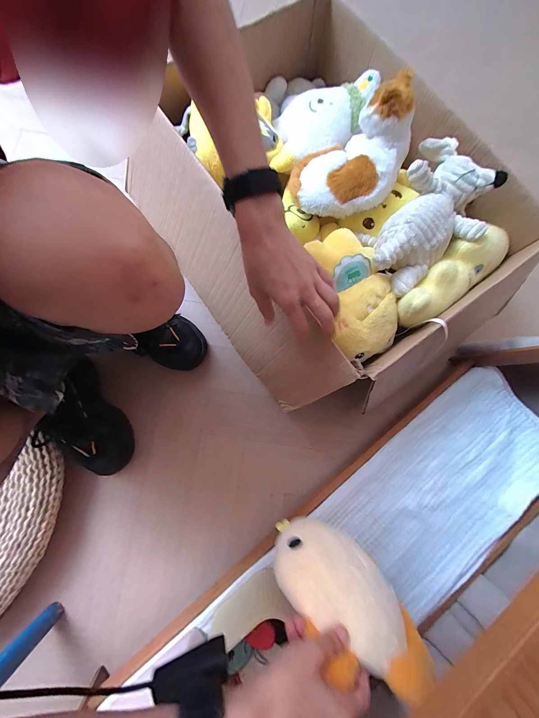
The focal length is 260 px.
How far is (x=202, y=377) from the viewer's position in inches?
24.11

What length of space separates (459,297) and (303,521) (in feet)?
1.47

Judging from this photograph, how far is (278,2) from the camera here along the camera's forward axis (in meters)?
0.51

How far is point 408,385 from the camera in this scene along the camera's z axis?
59.6 centimetres

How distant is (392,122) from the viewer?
41.6 cm

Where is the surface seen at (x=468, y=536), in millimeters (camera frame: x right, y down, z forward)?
(391, 349, 519)

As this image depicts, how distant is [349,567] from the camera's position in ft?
1.15

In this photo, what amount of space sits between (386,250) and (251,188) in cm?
22.9

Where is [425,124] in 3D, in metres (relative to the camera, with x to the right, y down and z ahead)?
(0.296, -0.445, 0.501)

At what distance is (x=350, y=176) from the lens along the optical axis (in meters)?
0.41

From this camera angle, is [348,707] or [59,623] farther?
[59,623]

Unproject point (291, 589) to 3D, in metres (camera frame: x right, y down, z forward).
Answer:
(0.026, 0.279, 0.319)

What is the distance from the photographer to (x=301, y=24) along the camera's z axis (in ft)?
1.84

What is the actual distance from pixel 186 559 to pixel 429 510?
500 mm

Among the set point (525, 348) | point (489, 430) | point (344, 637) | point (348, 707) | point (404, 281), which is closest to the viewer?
point (348, 707)

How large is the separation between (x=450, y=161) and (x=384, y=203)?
0.12 metres

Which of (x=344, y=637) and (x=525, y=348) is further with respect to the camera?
(x=525, y=348)

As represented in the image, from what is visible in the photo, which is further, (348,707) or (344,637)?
(344,637)

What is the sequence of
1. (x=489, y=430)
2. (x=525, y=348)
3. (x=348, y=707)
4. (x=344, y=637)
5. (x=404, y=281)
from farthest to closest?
(x=489, y=430) > (x=525, y=348) > (x=404, y=281) > (x=344, y=637) > (x=348, y=707)

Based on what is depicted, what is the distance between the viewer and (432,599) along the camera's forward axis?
49.4cm

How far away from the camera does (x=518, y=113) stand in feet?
2.19

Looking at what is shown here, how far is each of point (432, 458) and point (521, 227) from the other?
1.505 ft

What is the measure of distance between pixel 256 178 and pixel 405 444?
545 mm
